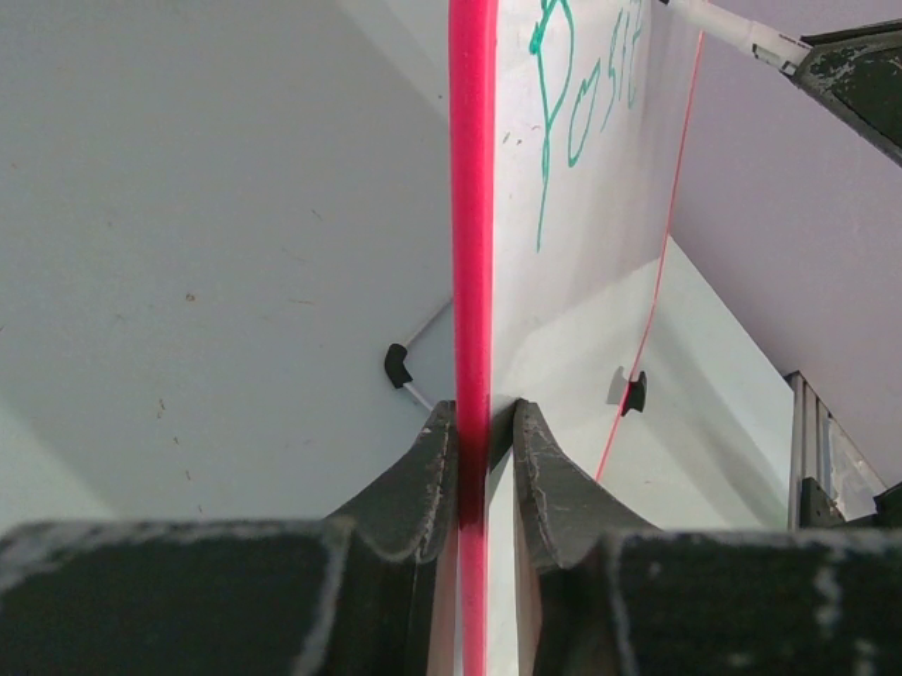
the whiteboard @ [582, 64] distance (gripper tips): 8.3 cm
